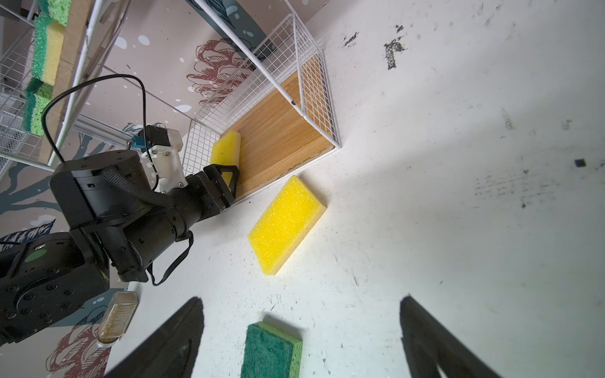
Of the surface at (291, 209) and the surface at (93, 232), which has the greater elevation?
The surface at (93, 232)
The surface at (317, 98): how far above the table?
1.7 cm
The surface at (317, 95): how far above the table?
1.7 cm
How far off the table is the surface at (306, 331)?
0.0 cm
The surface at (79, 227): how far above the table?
19.6 cm
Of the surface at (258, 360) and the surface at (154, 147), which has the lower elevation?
The surface at (258, 360)
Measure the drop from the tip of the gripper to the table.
14.0 cm
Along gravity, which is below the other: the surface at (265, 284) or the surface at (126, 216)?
The surface at (265, 284)
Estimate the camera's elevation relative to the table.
22.3 cm
